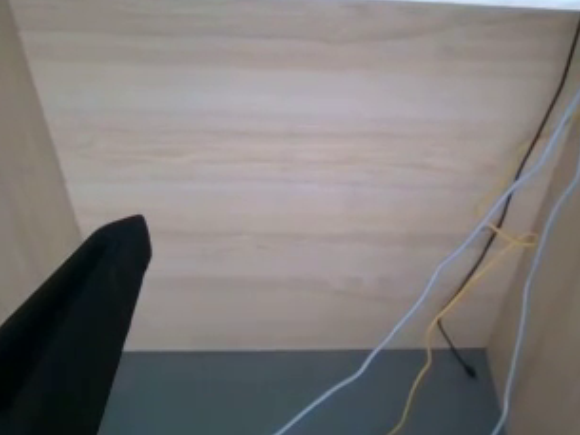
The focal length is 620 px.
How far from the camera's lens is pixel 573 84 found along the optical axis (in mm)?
825

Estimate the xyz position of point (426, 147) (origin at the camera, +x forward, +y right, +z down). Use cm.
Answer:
(91.3, 19.8, -9.8)

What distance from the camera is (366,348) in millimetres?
1220

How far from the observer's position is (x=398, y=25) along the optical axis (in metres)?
0.80

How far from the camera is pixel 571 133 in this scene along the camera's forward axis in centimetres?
87.0

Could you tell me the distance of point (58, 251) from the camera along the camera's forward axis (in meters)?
0.92

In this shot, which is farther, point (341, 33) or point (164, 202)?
point (164, 202)

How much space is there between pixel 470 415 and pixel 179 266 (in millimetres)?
580

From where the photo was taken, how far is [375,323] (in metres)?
1.18

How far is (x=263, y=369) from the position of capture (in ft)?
3.90

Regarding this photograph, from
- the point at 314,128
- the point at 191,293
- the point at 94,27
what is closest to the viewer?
the point at 94,27

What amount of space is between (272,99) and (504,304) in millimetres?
570

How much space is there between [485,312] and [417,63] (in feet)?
1.70

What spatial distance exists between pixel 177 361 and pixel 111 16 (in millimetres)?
652

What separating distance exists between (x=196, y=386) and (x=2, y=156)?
576 mm

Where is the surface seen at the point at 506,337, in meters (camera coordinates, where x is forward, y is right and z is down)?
(1.100, 0.388, 0.216)

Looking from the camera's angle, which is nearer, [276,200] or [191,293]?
[276,200]

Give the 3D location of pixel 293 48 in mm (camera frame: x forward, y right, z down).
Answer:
(816, 8, -207)

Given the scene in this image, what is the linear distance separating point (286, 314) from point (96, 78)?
525 millimetres

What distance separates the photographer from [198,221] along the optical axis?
1.00 meters

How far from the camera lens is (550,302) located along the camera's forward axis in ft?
3.08

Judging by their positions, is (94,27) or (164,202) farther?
(164,202)

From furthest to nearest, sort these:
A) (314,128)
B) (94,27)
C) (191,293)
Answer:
(191,293), (314,128), (94,27)
